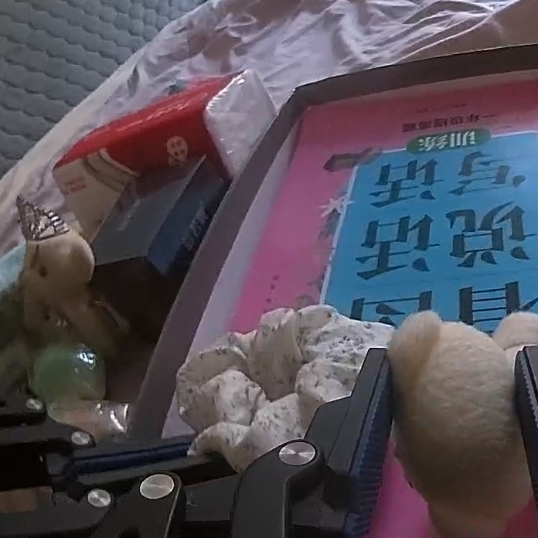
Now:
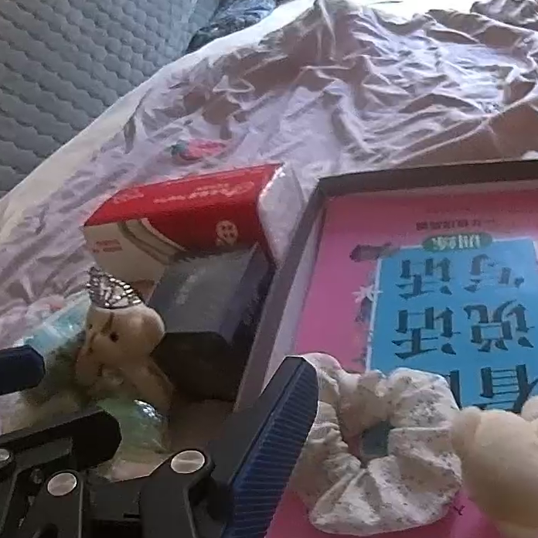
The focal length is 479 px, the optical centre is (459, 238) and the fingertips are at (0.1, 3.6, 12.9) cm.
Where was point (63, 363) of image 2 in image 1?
[9, 308]
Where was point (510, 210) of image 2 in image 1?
[515, 103]
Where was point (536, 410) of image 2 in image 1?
[514, 339]
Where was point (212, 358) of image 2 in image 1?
[146, 287]
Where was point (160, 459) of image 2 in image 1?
[92, 407]
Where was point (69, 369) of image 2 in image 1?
[17, 314]
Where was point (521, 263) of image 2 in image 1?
[523, 159]
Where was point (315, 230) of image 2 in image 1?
[288, 143]
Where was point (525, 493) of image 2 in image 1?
[463, 465]
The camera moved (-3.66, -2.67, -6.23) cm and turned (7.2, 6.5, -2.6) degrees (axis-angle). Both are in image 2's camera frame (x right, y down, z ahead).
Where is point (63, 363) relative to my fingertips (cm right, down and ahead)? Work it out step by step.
Match in image 1: (9, 308)
Lens distortion: too large to triangulate
Estimated depth ~ 20.0 cm
Right of the camera ~ -23.1 cm
Down from the camera ~ 7.3 cm
Offset = (right, down, depth) - fingertips = (-23.1, 7.3, 20.0) - (0.1, 3.6, 12.9) = (-23.2, 3.7, 7.1) cm
Between the fingers? no
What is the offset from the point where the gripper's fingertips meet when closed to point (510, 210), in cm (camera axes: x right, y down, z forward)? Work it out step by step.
Match in image 1: (515, 103)
Lens distortion: small
With the camera's turn undone = (515, 103) rotated by (-7.2, -6.5, 2.6) degrees = (464, 168)
Disparity in x = 464 - 510 = -46 px
Pixels from centre = 464 - 459 = 5 px
Depth = (focal length * move right - pixels from centre * move ahead) / disparity = (479 * (-3.66) - 5 * (-6.23)) / (-46) = (-1753.14 - (-31.15)) / (-46) = -1721.99 / (-46) = 37.4 cm
Right of the camera = (x - centre x) * depth / focal length = (510 - 459) * 37.4 / 479 = 4.0 cm
Down from the camera = (y - centre y) * depth / focal length = (210 - 238) * 37.4 / 479 = -2.2 cm
Offset = (right, down, depth) - fingertips = (4.0, -2.2, 37.4) - (0.1, 3.6, 12.9) = (3.9, -5.8, 24.5) cm
Between the fingers? no
